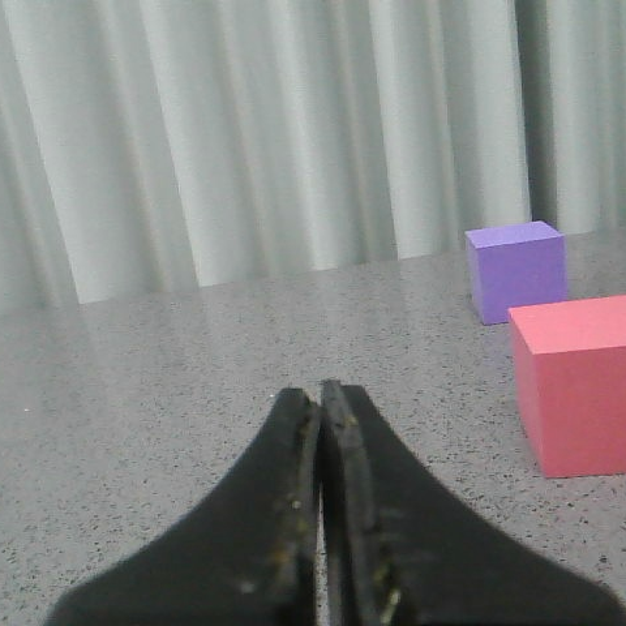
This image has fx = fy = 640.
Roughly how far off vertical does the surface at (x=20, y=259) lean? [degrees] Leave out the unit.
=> 1
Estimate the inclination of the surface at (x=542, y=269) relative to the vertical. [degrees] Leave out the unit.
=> 3
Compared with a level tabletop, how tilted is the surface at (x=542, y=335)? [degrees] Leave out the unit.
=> 1
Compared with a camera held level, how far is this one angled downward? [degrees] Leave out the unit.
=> 18
